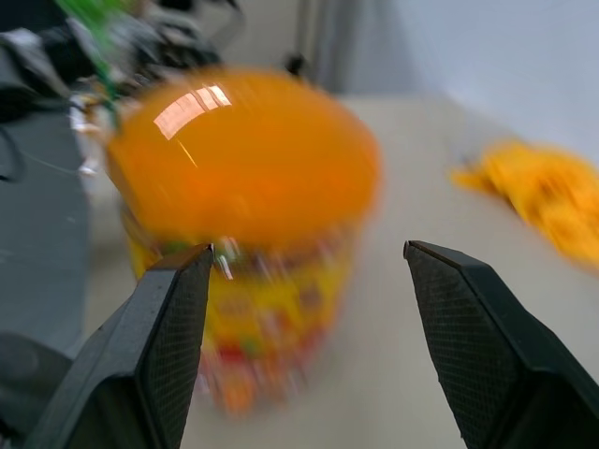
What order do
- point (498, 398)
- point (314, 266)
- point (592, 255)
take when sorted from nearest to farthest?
point (498, 398)
point (314, 266)
point (592, 255)

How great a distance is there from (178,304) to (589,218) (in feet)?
1.798

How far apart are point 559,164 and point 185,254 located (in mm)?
575

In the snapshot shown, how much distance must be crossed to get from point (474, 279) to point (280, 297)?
0.118m

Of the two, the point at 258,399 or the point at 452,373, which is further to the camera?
the point at 258,399

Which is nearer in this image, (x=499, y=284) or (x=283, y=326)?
(x=499, y=284)

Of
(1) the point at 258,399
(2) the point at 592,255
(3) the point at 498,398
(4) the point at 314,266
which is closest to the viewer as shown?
(3) the point at 498,398

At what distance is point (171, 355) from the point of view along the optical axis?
6.8 cm

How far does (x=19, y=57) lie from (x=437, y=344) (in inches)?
15.10

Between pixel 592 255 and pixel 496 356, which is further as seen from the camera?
pixel 592 255

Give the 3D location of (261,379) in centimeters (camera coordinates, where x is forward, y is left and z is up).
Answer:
(24.2, 2.1, -10.3)

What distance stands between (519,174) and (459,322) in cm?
52.8

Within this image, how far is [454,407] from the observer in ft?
0.250

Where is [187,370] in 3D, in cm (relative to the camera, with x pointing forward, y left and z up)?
(7.7, 2.2, -3.1)

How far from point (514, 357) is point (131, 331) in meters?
0.063

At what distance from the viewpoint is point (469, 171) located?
0.565 meters

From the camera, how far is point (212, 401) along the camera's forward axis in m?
0.281

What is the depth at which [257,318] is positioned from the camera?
0.607 feet

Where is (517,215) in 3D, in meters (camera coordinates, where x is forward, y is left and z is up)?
(0.514, -0.317, 0.012)

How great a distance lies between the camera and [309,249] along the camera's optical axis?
0.165 meters

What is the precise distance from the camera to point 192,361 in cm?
8.1

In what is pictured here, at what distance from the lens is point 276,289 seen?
0.175 metres

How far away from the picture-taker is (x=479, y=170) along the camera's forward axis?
0.547 meters
